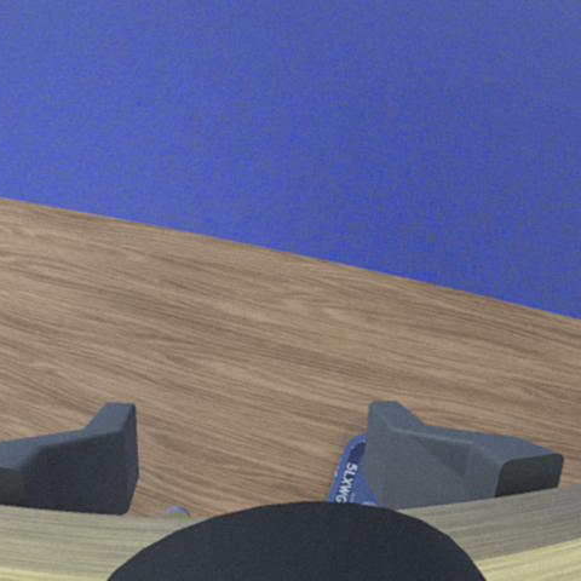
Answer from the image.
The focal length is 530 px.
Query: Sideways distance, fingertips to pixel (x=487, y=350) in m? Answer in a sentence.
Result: The side-to-side move that centers the gripper on pixel (x=487, y=350) is 0.202 m to the right.
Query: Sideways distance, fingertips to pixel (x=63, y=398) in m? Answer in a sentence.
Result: The side-to-side move that centers the gripper on pixel (x=63, y=398) is 0.135 m to the left.
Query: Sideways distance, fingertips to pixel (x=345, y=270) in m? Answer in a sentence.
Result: The side-to-side move that centers the gripper on pixel (x=345, y=270) is 0.097 m to the right.
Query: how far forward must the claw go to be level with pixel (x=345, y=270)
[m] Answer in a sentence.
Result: Along the tool axis, pixel (x=345, y=270) sits beyond the tool tip by 0.293 m.
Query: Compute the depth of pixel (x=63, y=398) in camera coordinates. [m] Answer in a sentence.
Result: In camera coordinates, pixel (x=63, y=398) has a depth of 0.407 m.
